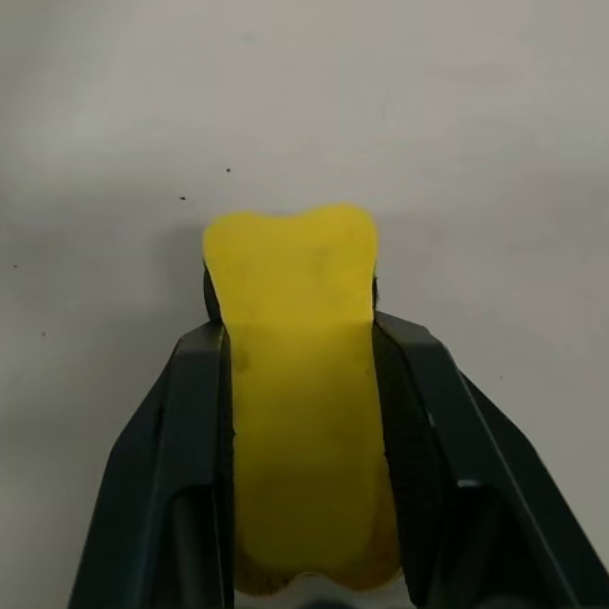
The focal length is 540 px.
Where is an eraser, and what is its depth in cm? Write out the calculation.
Position in the image: (299, 371)
Endpoints: (288, 217), (313, 573)
Size in the image = √((313 − 288)² + (573 − 217)²) = 357 px
Real size ≈ 6.1 cm
Depth = focal length × real size / size in the image = 540 × 6.1 / 357 = 9.2 cm
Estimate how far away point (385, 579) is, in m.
0.077
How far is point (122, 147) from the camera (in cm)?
13.1
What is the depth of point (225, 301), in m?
0.095
